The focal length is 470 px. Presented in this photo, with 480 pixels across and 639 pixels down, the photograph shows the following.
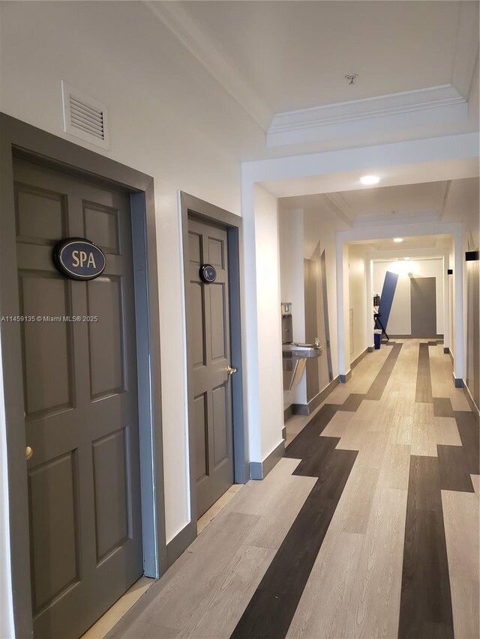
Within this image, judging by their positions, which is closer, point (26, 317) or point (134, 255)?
point (26, 317)

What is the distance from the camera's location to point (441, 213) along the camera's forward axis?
7.10m

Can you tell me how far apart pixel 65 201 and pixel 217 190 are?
1.51 meters

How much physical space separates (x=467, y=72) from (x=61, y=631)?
3418mm

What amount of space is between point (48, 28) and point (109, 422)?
1696mm

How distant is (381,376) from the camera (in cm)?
856

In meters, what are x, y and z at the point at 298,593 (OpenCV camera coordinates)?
(0.29, 1.36, 2.33)

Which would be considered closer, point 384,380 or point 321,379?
point 321,379

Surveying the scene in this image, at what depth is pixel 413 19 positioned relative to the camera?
221 cm

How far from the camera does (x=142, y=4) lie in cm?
186

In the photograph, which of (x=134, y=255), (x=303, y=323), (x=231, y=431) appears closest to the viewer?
(x=134, y=255)

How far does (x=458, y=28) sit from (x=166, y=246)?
5.91ft

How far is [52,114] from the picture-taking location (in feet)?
6.05

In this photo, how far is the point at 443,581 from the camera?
2.39 metres

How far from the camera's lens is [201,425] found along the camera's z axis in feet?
10.6

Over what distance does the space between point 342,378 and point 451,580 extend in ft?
18.5

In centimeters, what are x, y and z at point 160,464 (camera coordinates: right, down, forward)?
(-42, 78, 252)

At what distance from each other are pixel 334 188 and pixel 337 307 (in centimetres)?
400

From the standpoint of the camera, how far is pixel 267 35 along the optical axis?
2.31 meters

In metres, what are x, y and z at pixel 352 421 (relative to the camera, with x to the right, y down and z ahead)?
(1.30, 1.18, 5.48)

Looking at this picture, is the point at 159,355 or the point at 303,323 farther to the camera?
the point at 303,323

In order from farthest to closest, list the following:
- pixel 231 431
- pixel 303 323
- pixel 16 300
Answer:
pixel 303 323 → pixel 231 431 → pixel 16 300

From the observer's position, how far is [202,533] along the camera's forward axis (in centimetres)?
296
